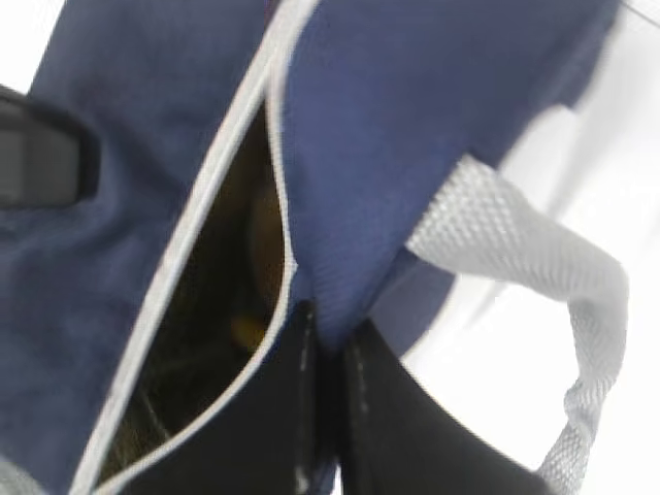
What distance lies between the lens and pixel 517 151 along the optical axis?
0.350 m

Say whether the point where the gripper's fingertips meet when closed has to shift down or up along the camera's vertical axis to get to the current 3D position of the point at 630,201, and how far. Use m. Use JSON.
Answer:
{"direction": "up", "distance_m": 0.042}

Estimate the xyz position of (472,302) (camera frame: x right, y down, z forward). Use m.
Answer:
(0.096, 0.051, 0.349)

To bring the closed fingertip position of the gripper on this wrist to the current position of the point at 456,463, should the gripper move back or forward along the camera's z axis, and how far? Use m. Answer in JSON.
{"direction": "back", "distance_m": 0.060}

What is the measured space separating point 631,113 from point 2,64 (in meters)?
0.447

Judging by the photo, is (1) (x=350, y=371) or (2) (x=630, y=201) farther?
(2) (x=630, y=201)

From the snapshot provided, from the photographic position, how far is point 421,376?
1.163ft

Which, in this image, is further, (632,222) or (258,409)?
(632,222)

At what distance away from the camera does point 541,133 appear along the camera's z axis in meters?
0.347

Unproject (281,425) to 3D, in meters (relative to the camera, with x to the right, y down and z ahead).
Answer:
(-0.007, 0.027, 0.070)

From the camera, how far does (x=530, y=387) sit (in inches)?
12.98

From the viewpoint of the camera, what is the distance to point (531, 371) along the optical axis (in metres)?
0.331

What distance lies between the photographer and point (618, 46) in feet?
1.112

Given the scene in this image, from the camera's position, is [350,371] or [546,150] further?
[546,150]

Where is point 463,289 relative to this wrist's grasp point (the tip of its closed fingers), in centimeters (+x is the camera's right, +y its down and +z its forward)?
(9.2, 1.7, 23.2)

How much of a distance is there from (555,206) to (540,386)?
0.384ft

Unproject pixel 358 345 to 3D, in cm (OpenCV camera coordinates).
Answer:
(0.5, 2.2, 9.3)

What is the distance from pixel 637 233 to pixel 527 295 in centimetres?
7.6

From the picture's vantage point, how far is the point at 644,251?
0.317 metres

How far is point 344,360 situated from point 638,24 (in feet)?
1.161

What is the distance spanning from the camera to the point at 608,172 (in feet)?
1.084

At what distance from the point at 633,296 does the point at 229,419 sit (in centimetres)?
31.6

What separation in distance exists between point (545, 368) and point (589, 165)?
0.136 meters

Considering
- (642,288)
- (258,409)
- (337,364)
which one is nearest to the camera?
(258,409)

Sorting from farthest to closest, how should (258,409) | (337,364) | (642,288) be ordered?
(642,288), (337,364), (258,409)

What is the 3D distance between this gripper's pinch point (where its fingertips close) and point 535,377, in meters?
0.257

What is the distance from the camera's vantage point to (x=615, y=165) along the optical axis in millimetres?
330
